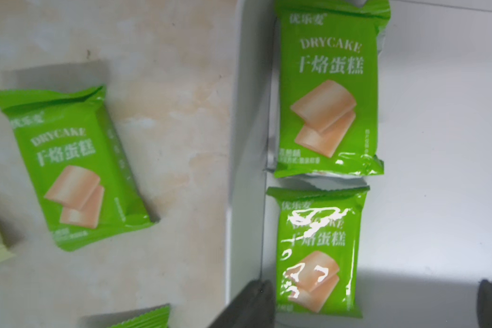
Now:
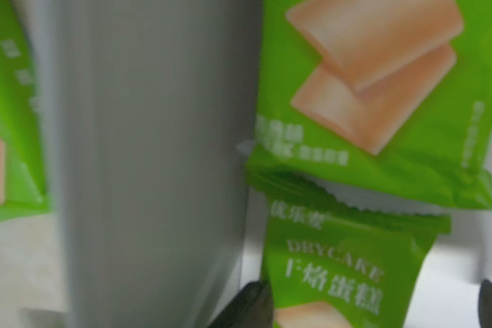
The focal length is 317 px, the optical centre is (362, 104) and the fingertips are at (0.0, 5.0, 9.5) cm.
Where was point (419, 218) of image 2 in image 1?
[356, 188]
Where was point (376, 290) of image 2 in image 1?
[342, 233]
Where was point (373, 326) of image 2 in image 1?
[343, 252]
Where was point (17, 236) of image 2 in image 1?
[86, 259]
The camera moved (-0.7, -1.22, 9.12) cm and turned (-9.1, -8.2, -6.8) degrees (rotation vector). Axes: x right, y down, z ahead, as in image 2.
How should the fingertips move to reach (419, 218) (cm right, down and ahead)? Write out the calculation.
Same point in image 1: (356, 188)
Lens distortion: small
Without the rotation = (356, 188) rotated by (9.1, 8.2, 6.8) degrees = (394, 138)
Disparity in y = 138 − 218 = -80 px
Pixels from centre = 138 − 104 = 34 px
Depth = (focal length × move down − pixels from centre × move ahead) ÷ disparity = (317 × (-1.22) − 34 × 9.12) ÷ (-80) = (-386.74 − 310.08) ÷ (-80) = -696.82 ÷ (-80) = 8.7 cm
Right of the camera ≈ 1.6 cm
Down from the camera ≈ 2.9 cm
From the fingertips = (right, down, depth) − fingertips = (1.6, 2.9, 8.7) − (0.0, 5.0, 9.5) = (1.6, -2.1, -0.8) cm
Between the fingers? no
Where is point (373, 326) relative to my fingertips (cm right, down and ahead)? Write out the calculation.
Same point in image 1: (343, 252)
Lens distortion: small
Without the rotation = (343, 252) rotated by (9.1, 8.2, 6.8) degrees = (375, 194)
Disparity in y = 194 − 326 = -132 px
Pixels from centre = 194 − 104 = 90 px
Depth = (focal length × move down − pixels from centre × move ahead) ÷ disparity = (317 × (-1.22) − 90 × 9.12) ÷ (-132) = (-386.74 − 820.8) ÷ (-132) = -1207.54 ÷ (-132) = 9.1 cm
Right of the camera ≈ 0.3 cm
Down from the camera ≈ 6.0 cm
From the fingertips = (right, down, depth) − fingertips = (0.3, 6.0, 9.1) − (0.0, 5.0, 9.5) = (0.3, 1.0, -0.4) cm
Between the fingers? yes
